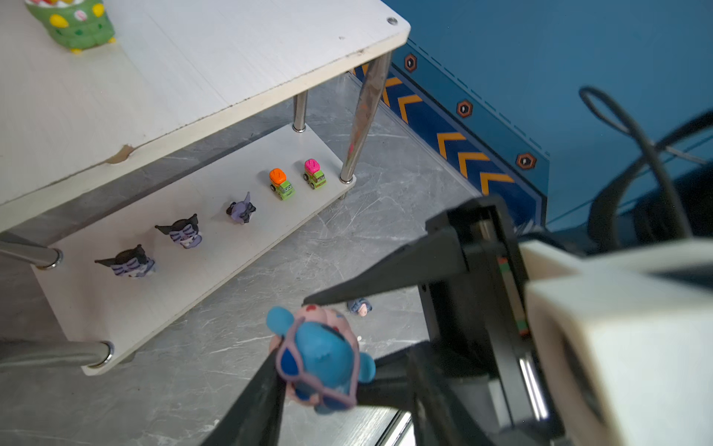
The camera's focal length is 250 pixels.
Determine whether the blue-and-pink toy near x=320, y=363 is narrower than 1 centimetre.
=> No.
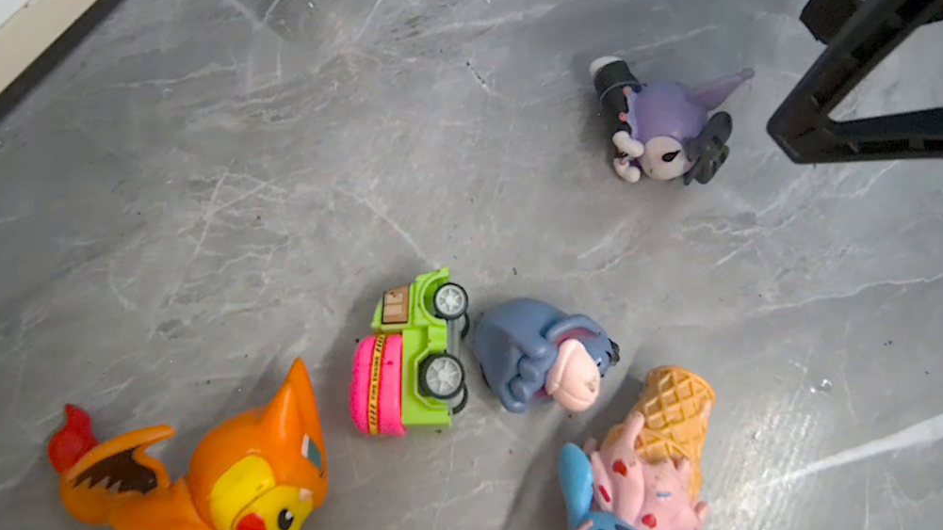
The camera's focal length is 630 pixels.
Determine whether the pink-backed green car is narrower than 7 centimetres.
=> Yes.
